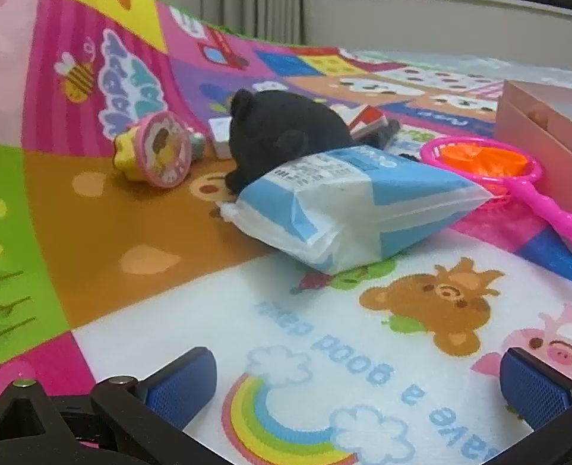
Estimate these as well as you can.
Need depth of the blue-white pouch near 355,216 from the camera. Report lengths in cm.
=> Around 20.3 cm.
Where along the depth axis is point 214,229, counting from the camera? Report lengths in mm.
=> The depth is 259 mm.
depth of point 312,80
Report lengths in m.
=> 0.668 m, roughly.
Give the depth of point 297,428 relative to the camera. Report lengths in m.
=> It's about 0.128 m away.
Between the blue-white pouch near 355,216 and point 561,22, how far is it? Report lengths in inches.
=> Just about 90.1 in.
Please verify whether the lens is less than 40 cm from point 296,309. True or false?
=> true
